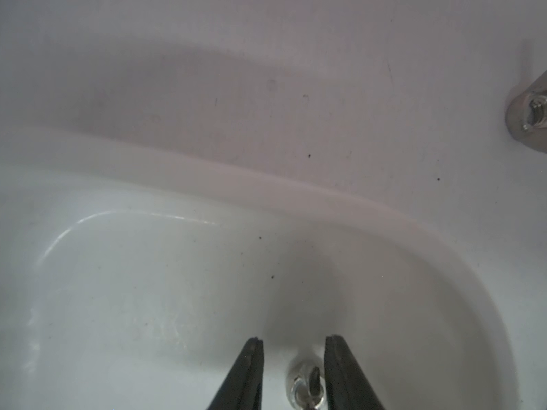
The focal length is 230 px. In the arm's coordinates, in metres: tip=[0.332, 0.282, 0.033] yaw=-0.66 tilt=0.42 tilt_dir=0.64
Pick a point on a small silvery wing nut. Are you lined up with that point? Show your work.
Small silvery wing nut: at (304, 388)
Going straight down, the gripper lands at: (281, 333)
Gap right in the image ~ 0.011 m
Gap up in the image ~ -0.023 m
Image right, in the arm's axes = (cos(yaw), sin(yaw)) = (cos(-0.66), sin(-0.66)) = (0.790, -0.613)
Image up, in the arm's axes = (-sin(yaw), cos(yaw)) = (0.613, 0.790)
Move = gap right * image right + gap up * image up = 0.011 * (0.790, -0.613) + (-0.023) * (0.613, 0.790) = (-0.005, -0.025) m
Goal = tip + move = (0.332, 0.282) + (-0.005, -0.025) = (0.327, 0.257) m
Length of the move = sqrt((-0.005)**2 + (-0.025)**2) = 0.025 m
Lined up (within 0.02 m)? 0.025 >= 0.02, so no
